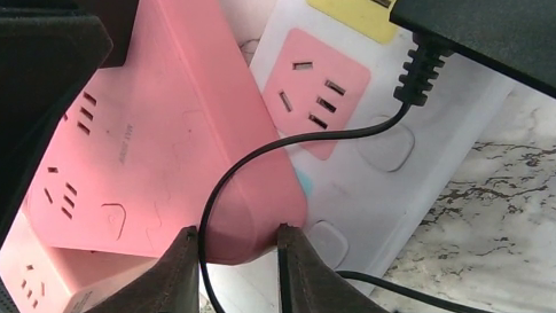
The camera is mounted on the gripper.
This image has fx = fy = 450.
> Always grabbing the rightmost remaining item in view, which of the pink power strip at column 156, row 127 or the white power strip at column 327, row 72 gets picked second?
the pink power strip
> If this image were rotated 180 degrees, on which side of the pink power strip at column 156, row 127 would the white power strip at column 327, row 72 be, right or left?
left
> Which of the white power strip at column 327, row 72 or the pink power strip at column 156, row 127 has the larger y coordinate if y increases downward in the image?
the pink power strip
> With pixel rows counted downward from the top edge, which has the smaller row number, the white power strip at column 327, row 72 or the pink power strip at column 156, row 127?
the white power strip
